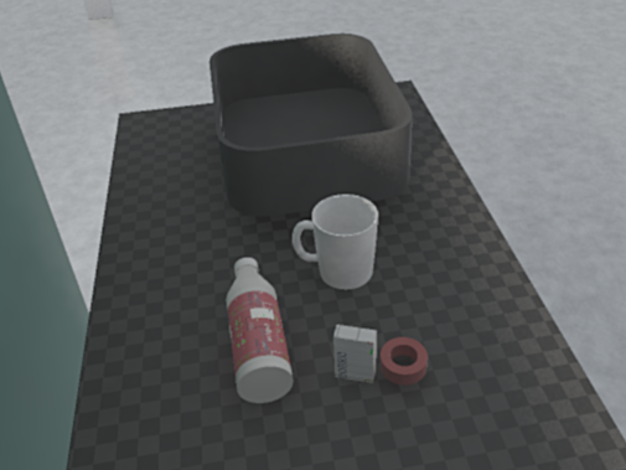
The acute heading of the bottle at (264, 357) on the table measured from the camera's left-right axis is 79 deg.
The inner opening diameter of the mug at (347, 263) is 7.9 cm.
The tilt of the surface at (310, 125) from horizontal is 0 deg.
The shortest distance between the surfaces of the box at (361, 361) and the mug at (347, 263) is 11.9 cm.
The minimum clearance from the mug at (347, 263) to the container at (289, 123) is 10.0 cm.
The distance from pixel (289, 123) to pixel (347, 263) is 43.0 cm.
